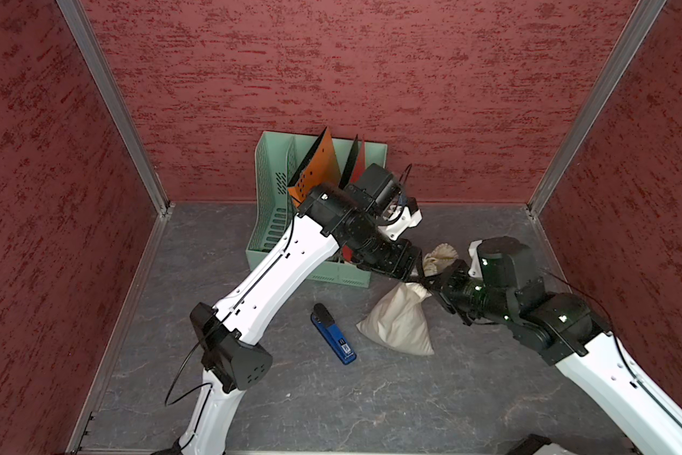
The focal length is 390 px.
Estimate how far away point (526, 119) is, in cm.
103.7
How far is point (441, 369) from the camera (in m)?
0.905
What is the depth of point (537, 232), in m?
1.231
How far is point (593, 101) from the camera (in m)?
0.970
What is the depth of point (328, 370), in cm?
90.0
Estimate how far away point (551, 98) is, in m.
0.989
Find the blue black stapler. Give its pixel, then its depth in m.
(334, 335), 0.913 m
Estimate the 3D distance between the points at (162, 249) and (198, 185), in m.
0.225
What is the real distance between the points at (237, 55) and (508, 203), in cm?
90.5
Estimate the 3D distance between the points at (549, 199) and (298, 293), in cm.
82.8
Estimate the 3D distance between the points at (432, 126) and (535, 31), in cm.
30.3
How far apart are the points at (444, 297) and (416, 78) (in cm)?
57.9
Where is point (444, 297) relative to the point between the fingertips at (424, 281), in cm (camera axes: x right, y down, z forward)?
0.8, 1.4, -10.1
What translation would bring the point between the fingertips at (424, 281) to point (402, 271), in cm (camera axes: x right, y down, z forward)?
-5.7, -2.6, -8.2
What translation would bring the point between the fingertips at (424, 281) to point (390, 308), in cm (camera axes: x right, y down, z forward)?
-5.3, 6.1, 7.1
